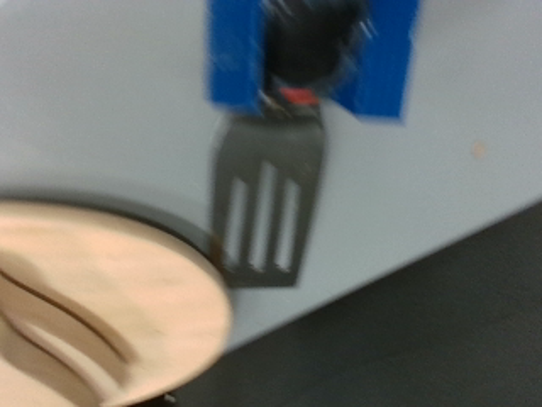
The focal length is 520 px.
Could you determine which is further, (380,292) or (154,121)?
(380,292)

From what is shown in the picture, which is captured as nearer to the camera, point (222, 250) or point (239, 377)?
point (222, 250)

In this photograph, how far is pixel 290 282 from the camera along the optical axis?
238mm

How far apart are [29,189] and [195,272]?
0.07m

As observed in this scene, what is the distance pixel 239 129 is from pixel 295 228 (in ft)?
0.17

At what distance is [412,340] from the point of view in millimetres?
386

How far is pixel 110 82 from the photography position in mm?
169

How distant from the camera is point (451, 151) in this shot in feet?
0.67

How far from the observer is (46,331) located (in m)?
0.19

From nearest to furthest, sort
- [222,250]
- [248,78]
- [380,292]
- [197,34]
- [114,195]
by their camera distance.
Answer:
[248,78] → [197,34] → [114,195] → [222,250] → [380,292]

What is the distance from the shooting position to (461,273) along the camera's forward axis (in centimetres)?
40.4

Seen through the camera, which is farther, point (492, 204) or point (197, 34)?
point (492, 204)

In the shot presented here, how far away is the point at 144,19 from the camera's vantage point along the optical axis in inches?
6.22

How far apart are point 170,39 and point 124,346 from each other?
0.13 m

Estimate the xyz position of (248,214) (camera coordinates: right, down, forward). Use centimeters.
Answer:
(-1.2, 0.5, 20.8)

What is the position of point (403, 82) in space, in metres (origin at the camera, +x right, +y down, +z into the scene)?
(0.031, -0.029, 0.129)

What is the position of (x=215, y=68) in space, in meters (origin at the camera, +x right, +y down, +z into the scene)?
(-0.015, -0.031, 0.122)

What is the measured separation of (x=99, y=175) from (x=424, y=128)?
0.399 ft

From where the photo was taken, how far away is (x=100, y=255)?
19.1cm

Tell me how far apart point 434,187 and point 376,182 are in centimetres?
2.5

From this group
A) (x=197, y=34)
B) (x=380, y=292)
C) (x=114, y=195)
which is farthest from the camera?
(x=380, y=292)

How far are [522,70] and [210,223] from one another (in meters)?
0.13

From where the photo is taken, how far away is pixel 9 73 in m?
0.16
